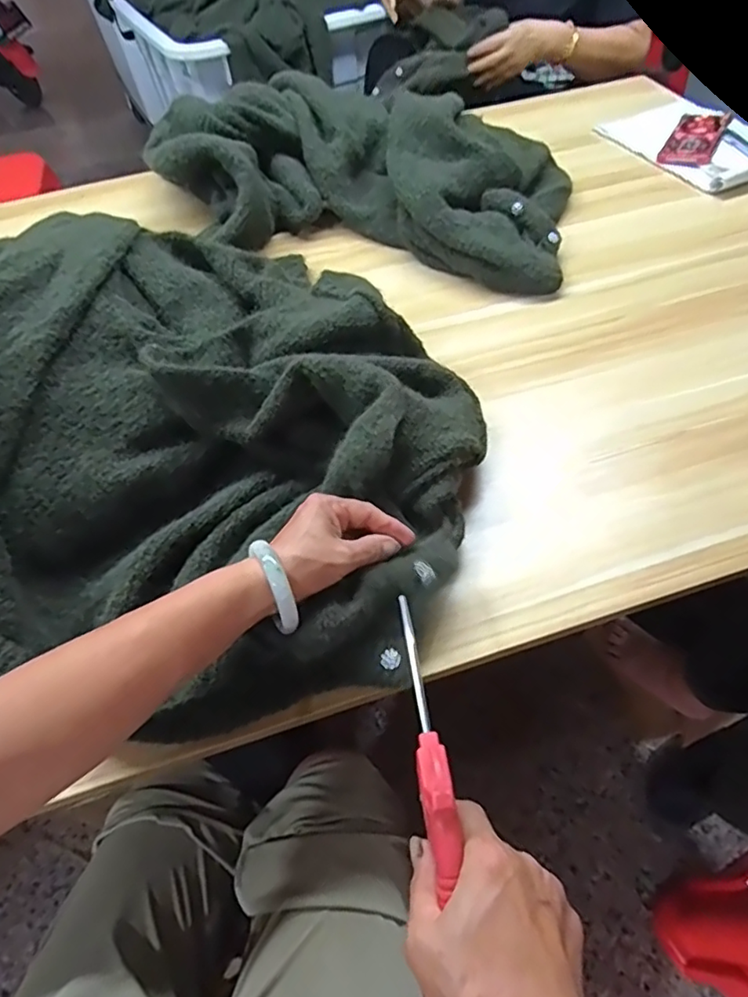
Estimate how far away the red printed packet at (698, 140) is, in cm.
90.6
